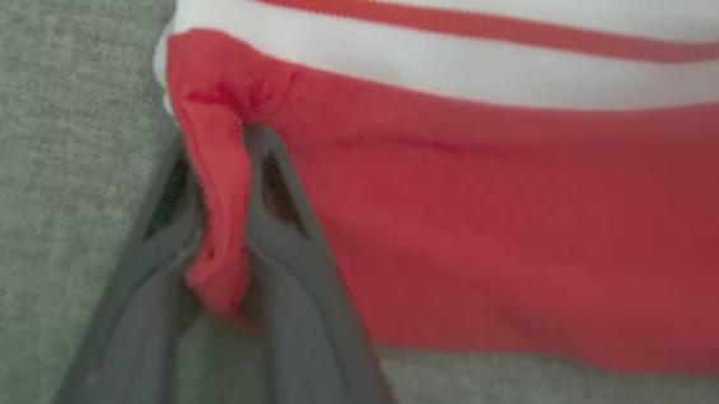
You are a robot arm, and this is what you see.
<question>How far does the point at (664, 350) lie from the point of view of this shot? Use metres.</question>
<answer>It's 0.117 metres away.</answer>
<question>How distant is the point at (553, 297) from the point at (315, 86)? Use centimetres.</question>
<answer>About 5.1 centimetres.</answer>
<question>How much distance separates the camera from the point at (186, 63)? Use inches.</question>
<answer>Around 3.6 inches.</answer>
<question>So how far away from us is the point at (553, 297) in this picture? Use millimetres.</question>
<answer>About 109 millimetres.</answer>
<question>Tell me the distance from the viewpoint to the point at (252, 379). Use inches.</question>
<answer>It's about 3.5 inches away.</answer>
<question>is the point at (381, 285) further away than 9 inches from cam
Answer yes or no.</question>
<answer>no</answer>
